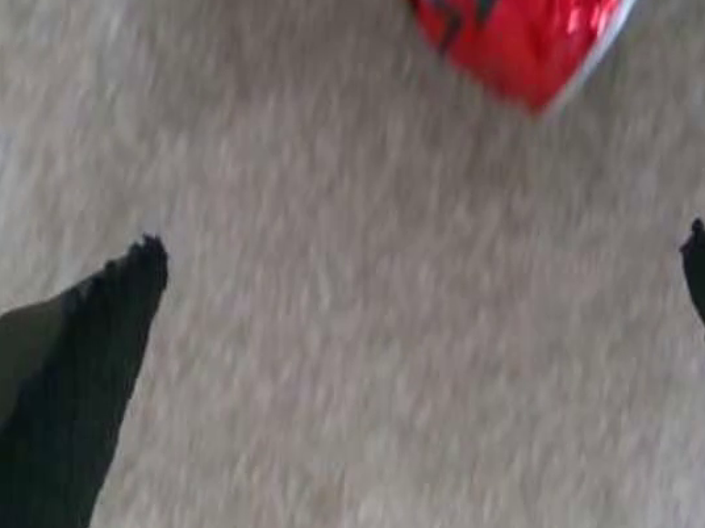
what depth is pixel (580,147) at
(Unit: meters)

Roughly 0.192 meters.

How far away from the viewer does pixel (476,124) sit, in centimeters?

The depth is 18.4 centimeters.

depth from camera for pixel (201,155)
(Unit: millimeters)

It's roughly 169 millimeters from the lens.

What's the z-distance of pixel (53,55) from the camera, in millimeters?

About 160 millimeters from the camera.

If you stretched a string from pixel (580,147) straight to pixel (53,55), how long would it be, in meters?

They're about 0.147 meters apart.

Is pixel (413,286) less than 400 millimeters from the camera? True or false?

True

